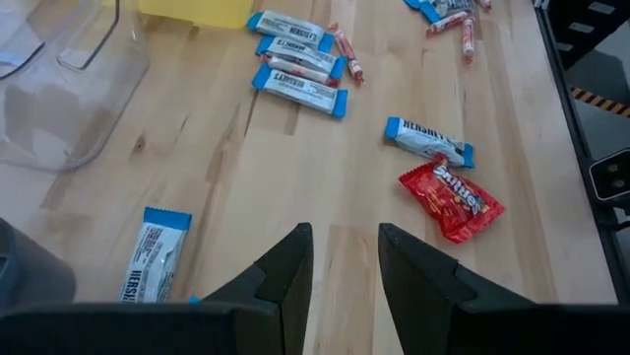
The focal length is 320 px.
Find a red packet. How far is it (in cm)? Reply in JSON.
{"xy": [451, 201], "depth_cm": 28.4}
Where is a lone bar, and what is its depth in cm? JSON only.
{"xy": [154, 256], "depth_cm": 21.8}
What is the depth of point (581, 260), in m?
0.300
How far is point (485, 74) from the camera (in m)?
0.393
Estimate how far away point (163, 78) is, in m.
0.305
